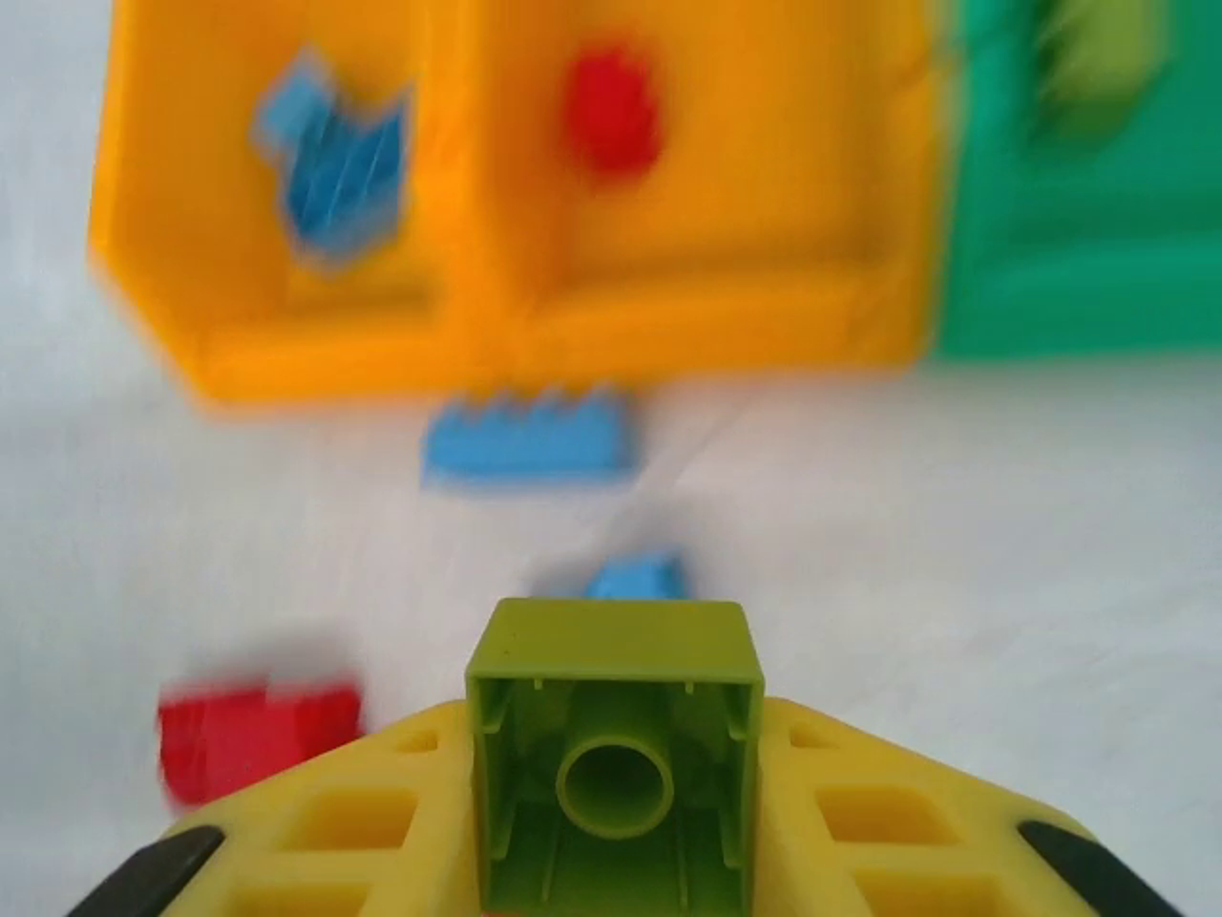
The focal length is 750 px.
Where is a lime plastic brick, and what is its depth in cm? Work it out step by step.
Location: (613, 711)
Endpoints: (476, 758), (755, 758)
Apparent size = 755 - 476 = 279 px
Physical size ~ 2.8 cm
Depth = focal length * physical size / apparent size = 750 * 2.8 / 279 = 7.5 cm
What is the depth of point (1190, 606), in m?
0.203
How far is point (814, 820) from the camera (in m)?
0.064
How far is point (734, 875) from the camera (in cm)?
6.9
